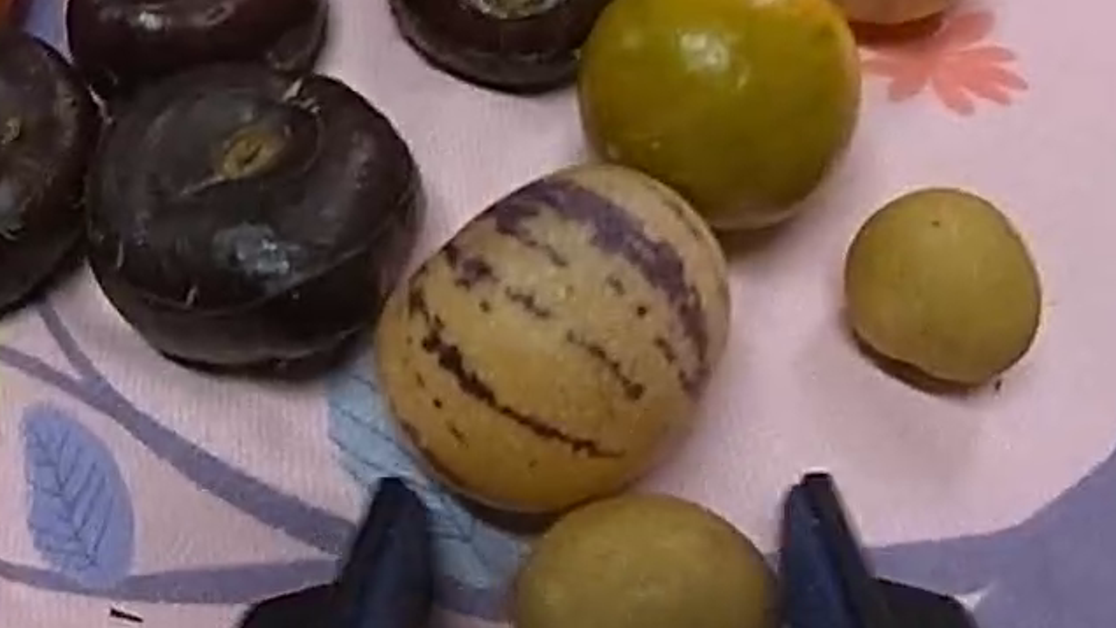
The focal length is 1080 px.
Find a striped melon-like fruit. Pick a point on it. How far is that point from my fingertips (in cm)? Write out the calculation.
Where the fingertips would meet: pixel (619, 531), depth ≈ 12.9 cm
Striped melon-like fruit: pixel (550, 349), depth ≈ 10.8 cm
Ahead = object depth - fingertip depth = 10.8 - 12.9 = -2.1 cm
Right of the fingertips ≈ -0.7 cm
Down from the fingertips ≈ -2.5 cm
Distance = √(ahead² + right² + down²) = √((-2.1)² + (-0.7)² + (-2.5)²) = 3.3 cm
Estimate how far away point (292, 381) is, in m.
0.138
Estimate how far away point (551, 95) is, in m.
0.170
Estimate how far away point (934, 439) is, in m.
0.144
